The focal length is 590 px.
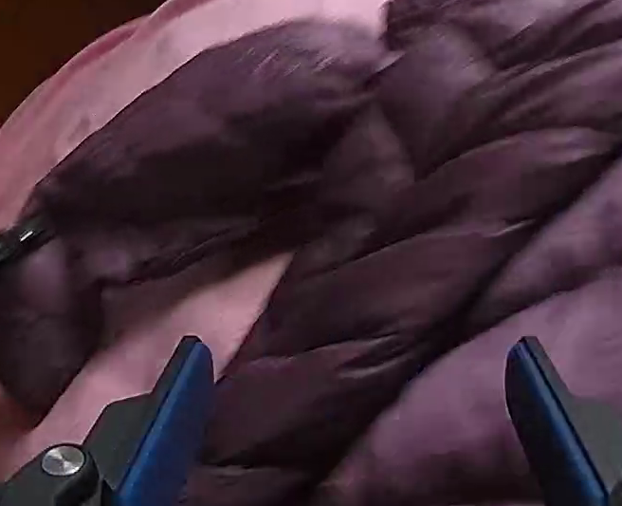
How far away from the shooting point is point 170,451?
10.1 centimetres

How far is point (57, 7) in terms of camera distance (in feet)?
3.84

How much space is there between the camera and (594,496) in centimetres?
7.1

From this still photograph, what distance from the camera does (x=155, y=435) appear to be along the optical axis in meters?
0.10

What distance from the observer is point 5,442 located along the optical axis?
37.0 centimetres
